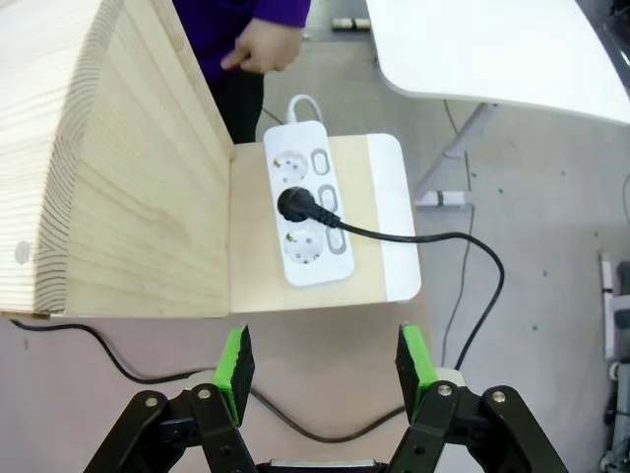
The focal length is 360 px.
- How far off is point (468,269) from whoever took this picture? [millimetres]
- The depth is 1353 millimetres.
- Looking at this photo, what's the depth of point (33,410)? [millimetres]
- That's 382 millimetres.
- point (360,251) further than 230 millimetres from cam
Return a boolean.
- True
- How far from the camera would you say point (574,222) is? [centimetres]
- About 139.6 centimetres from the camera.
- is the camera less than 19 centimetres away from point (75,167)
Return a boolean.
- True
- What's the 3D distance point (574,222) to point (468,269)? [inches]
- 26.2 inches or so.
